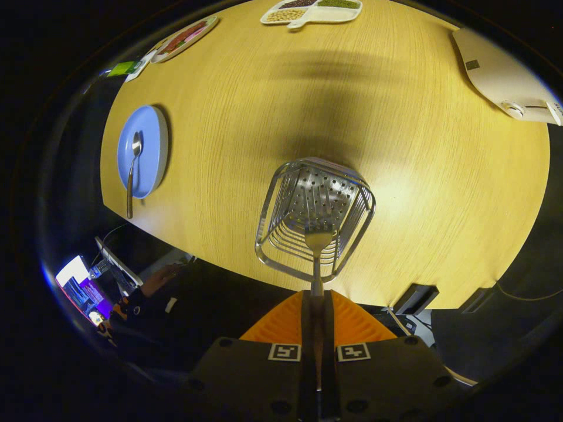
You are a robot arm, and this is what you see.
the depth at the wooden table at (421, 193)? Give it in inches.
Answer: 7.1
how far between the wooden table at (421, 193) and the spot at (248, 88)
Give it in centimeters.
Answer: 26.8
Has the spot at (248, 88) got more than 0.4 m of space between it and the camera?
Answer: No
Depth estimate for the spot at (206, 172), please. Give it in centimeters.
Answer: 26.9
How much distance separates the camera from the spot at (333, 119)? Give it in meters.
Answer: 0.186
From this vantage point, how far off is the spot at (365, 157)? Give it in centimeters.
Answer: 19.1
